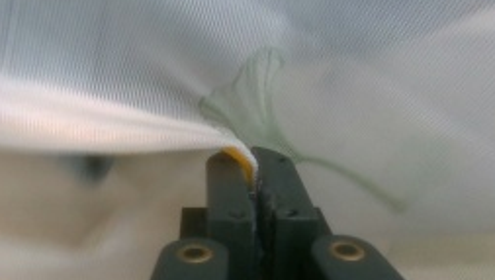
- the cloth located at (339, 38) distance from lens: 15 centimeters
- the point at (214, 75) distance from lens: 14 centimeters
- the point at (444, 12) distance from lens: 14 centimeters
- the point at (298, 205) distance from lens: 8 centimeters
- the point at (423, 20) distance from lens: 14 centimeters
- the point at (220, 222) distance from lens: 8 centimeters
